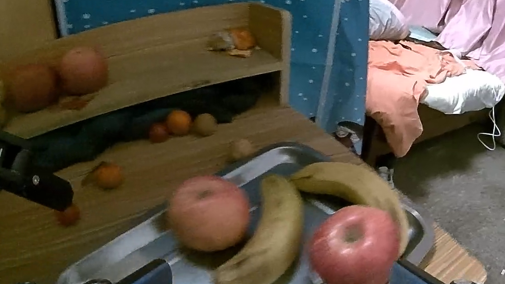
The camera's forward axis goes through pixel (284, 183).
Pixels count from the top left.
(1) Give the position of the dull yellow-brown banana in the camera frame (x right, y down, z forward), in inches.
Solution: (-0.4, 2.0, 10.0)
